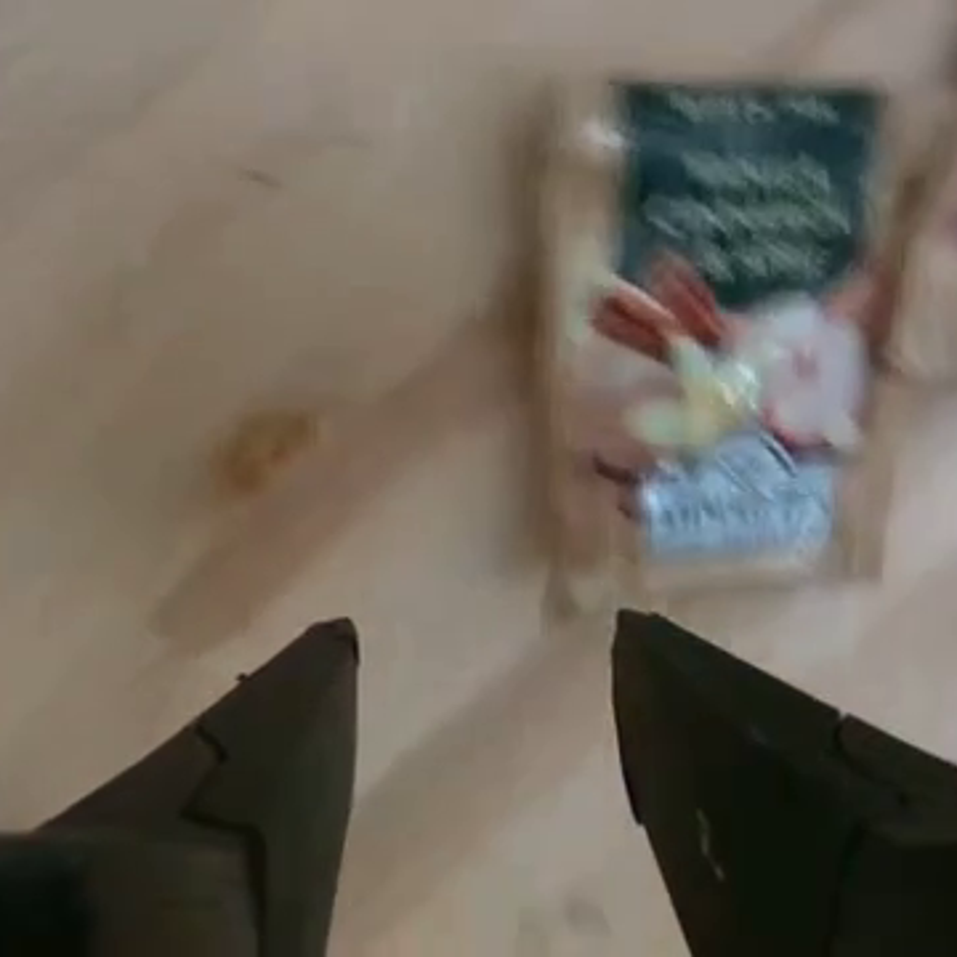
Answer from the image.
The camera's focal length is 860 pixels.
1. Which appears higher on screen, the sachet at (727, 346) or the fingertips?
The sachet at (727, 346).
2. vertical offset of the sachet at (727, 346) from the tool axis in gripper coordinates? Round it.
3 centimeters up.
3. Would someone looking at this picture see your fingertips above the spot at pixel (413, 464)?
No.
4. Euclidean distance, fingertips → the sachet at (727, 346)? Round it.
6 centimeters.
